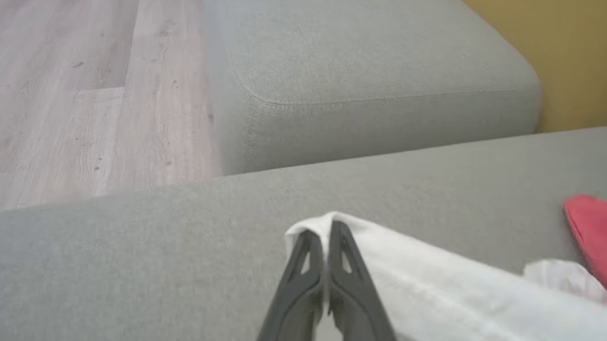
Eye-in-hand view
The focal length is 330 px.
Question: Depth of the point at x=407, y=74 from the viewer? Give it in centimeters. No need to be exact. Use a full sentence.
Answer: The picture puts the point at x=407, y=74 at a depth of 50 centimeters.

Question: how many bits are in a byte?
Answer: eight bits

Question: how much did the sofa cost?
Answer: i can't tell the price of the sofa from a photo.

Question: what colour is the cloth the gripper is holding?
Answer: the cloth in the gripper is white.

Question: Give the depth of the wooden floor located at x=31, y=82 relative to the camera. Give it in centimeters. No need to be exact. Use a full sentence.
Answer: The wooden floor located at x=31, y=82 sits 100 centimeters from the camera.

Question: How far away does the point at x=164, y=318 sit from the point where this was shot? Give it in centimeters. No need to be exact. Use a full sentence.
Answer: From where the picture was taken, the point at x=164, y=318 is about 21 centimeters away.

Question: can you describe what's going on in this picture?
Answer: a gripper is pinching a piece of fabric over an upholstered surface, with a wood-look floor visible in the corner.

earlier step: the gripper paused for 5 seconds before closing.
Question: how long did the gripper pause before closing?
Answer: it paused for 5 seconds.

